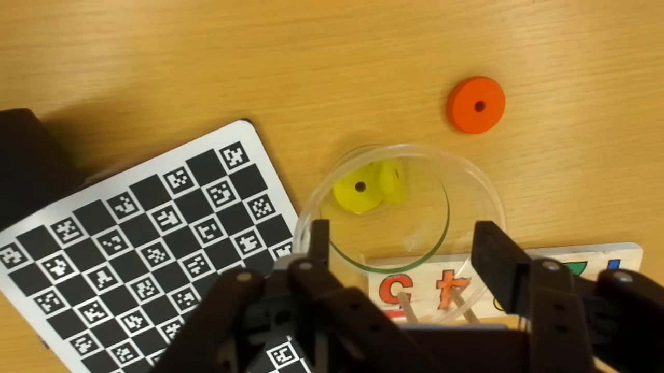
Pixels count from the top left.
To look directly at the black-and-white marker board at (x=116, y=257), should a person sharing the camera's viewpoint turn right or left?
Left
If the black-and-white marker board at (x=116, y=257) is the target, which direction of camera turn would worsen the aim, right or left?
Right
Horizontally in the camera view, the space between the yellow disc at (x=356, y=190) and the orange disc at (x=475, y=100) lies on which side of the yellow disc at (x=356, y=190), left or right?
Right
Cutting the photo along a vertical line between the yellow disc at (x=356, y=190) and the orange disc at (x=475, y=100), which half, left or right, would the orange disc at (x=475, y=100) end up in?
Right
